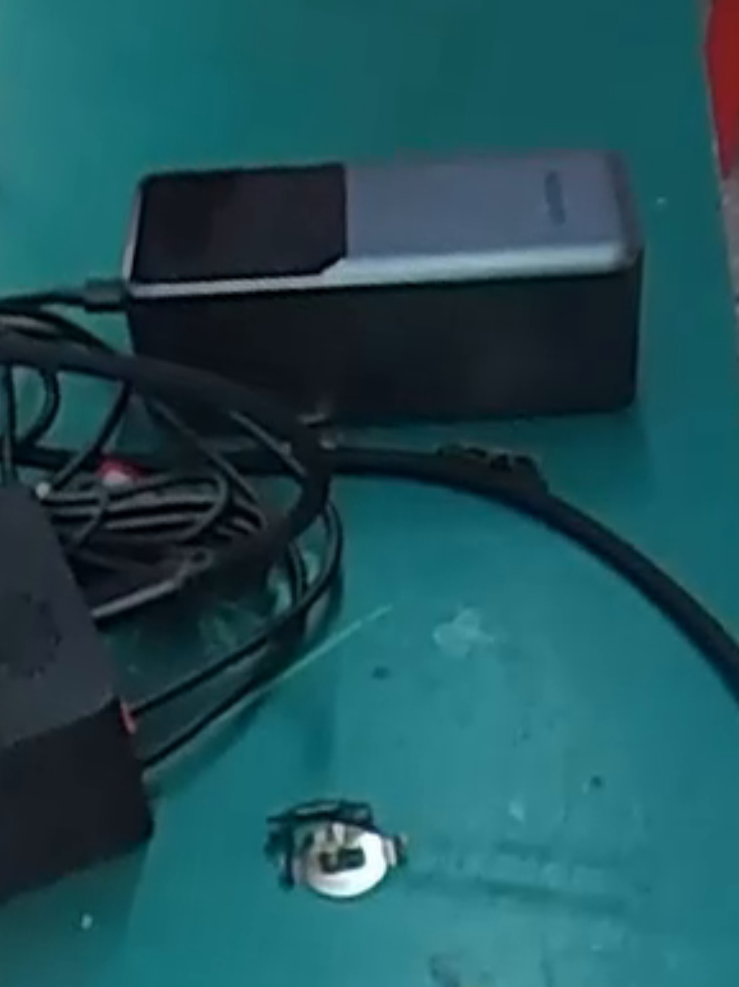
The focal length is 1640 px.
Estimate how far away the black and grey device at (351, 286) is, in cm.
43.2
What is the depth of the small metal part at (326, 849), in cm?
33.7
